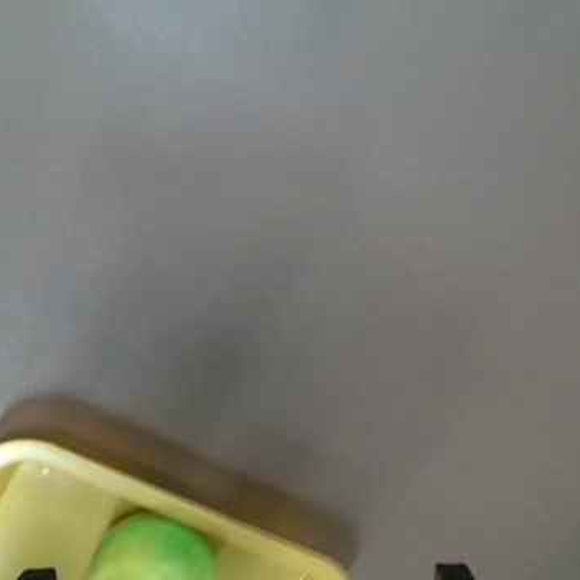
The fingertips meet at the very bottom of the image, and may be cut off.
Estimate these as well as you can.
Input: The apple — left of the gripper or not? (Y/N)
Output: Y
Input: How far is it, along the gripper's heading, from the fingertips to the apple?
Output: The along-axis distance from the fingertips to the apple works out to 196 mm.
